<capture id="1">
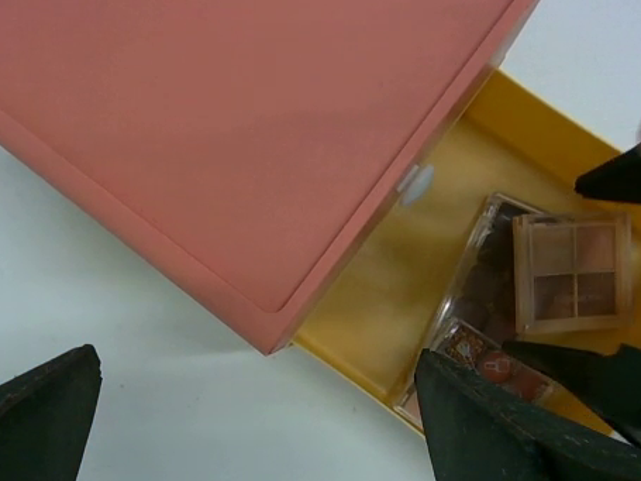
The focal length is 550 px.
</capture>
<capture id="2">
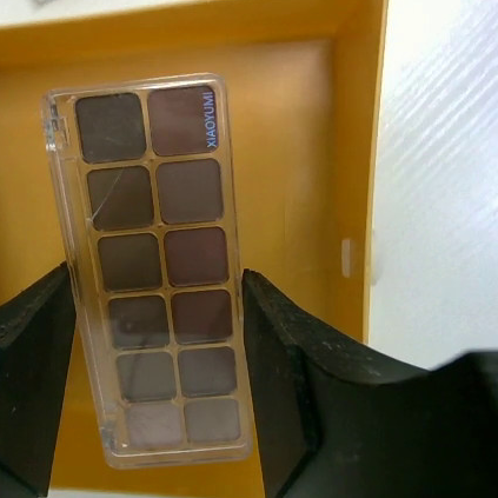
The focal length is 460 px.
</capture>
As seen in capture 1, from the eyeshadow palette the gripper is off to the left.
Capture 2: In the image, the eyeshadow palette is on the left.
